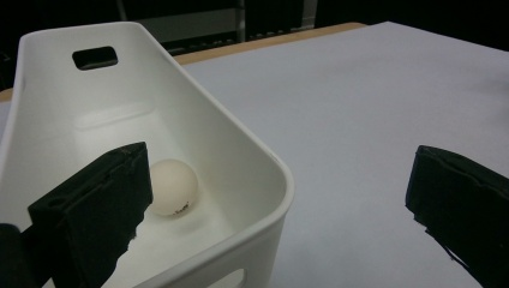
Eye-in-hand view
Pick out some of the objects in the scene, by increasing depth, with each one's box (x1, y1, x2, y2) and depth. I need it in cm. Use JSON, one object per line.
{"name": "white ping pong ball", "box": [150, 160, 198, 216], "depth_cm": 18.3}
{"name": "white plastic basket", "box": [0, 22, 294, 288], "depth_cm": 27.6}

